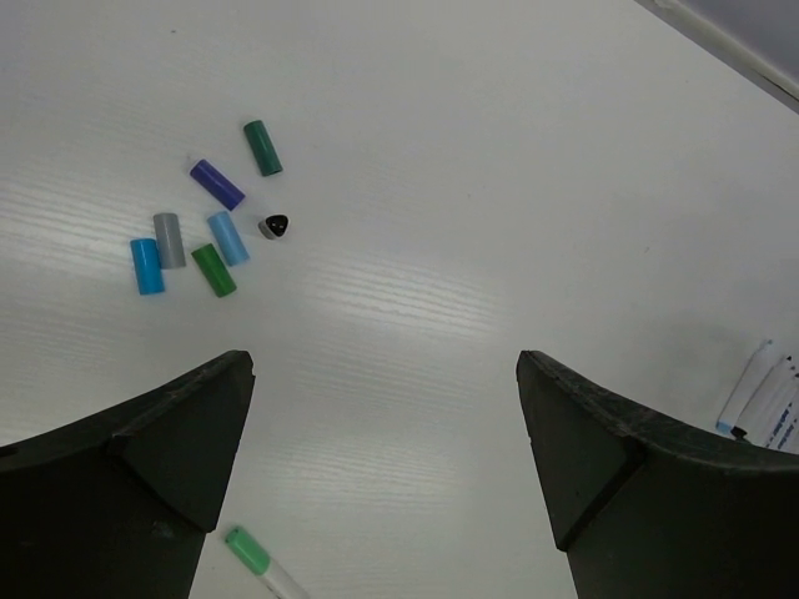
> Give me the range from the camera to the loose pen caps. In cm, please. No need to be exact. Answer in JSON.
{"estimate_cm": 28}
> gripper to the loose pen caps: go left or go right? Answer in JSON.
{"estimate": "left"}
